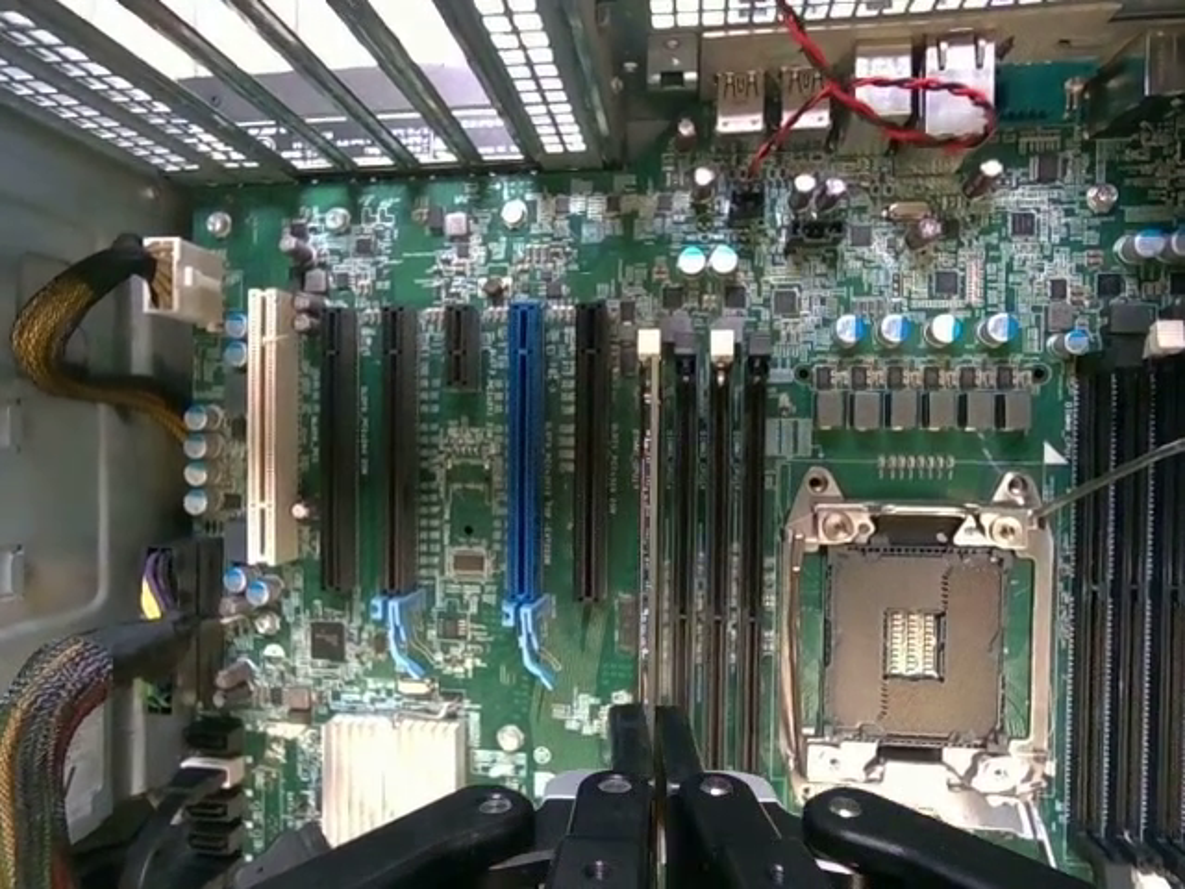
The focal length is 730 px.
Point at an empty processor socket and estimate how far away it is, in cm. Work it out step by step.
Pixel: (919, 630)
Endpoints: (912, 743), (917, 549)
Size in the image = sqrt((917 - 912)**2 + (743 - 549)**2) = 194 px
Real size ~ 5.8 cm
Distance = focal length * real size / size in the image = 730 * 5.8 / 194 = 21.8 cm
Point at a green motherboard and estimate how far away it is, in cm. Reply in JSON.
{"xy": [461, 500], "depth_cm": 23.4}
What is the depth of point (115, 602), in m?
0.22
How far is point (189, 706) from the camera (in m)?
0.24
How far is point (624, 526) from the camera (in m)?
0.23
